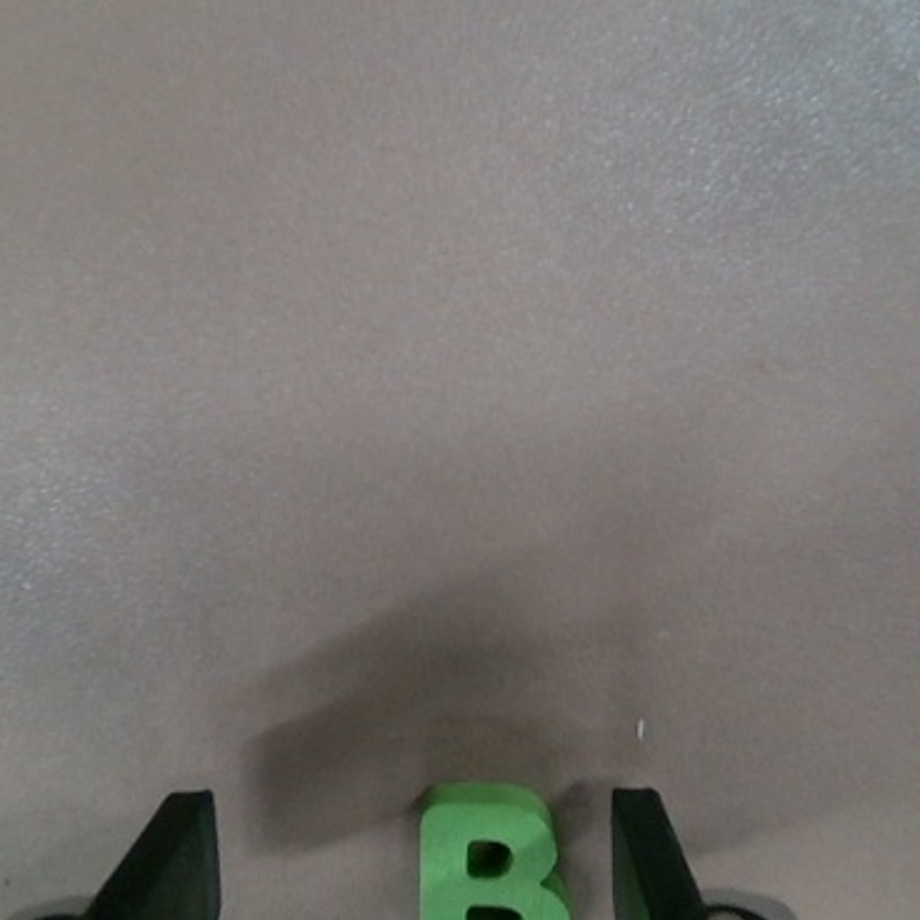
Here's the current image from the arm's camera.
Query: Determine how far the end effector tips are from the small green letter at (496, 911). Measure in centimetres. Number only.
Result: 2
